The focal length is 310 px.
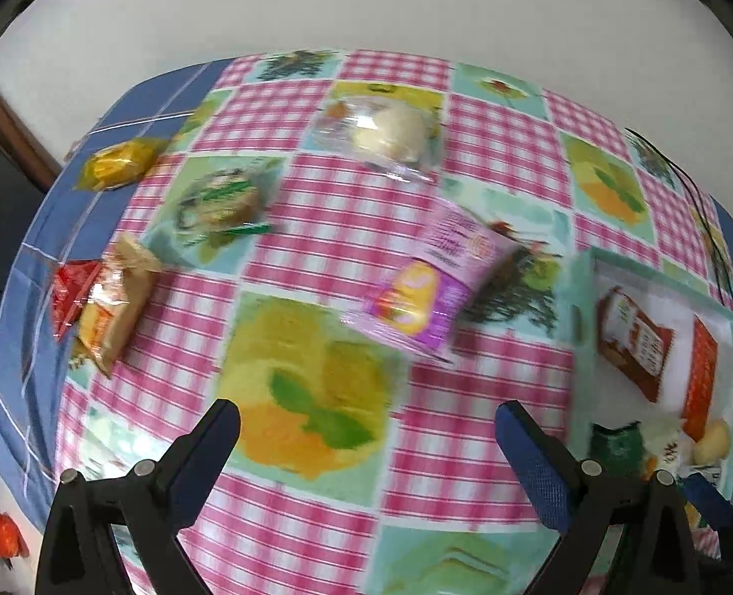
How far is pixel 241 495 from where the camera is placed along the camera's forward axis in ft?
0.497

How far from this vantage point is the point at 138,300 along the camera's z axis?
7.13 inches

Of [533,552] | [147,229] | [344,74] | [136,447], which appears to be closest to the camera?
[533,552]

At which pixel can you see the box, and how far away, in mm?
(582, 296), 176 mm

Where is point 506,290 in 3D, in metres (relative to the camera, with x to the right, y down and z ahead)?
(0.097, -0.005, 0.198)

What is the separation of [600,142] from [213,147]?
43.2cm

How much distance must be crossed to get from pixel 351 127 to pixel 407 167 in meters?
0.052

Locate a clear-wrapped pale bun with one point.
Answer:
[393,131]

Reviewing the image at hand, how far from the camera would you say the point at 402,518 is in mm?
147

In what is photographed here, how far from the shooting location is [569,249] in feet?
0.691

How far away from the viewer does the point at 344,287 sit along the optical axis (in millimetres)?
200

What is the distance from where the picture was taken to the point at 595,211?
0.724 ft

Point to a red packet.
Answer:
[67,292]

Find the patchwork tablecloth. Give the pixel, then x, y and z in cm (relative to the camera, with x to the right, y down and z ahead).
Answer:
(492,137), at (11.9, -15.4, 24.6)

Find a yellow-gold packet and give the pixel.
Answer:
(116, 164)

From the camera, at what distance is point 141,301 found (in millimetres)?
185

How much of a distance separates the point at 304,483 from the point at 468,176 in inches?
9.97

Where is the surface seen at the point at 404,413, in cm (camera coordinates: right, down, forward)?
(2.2, 6.8, 17.2)

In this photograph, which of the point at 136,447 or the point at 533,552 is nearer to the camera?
the point at 533,552

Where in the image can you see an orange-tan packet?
(110, 302)

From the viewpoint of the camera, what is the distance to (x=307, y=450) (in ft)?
0.537

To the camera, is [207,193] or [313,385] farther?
[207,193]

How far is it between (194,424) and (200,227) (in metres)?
0.153
